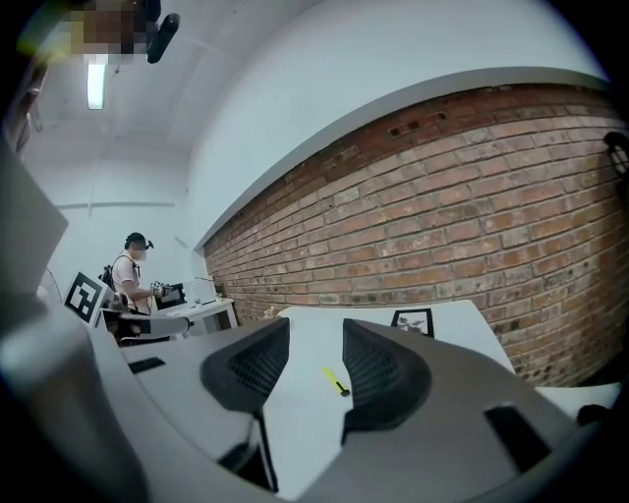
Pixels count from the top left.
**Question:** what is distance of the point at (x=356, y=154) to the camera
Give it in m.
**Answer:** 0.517

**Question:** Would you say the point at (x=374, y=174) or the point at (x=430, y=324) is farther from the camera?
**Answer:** point at (x=374, y=174)

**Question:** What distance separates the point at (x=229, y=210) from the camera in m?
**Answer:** 0.926

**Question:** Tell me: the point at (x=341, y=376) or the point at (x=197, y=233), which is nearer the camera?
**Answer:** point at (x=341, y=376)

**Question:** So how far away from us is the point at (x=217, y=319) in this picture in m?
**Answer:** 1.666

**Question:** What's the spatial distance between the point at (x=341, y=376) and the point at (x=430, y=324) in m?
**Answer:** 0.248

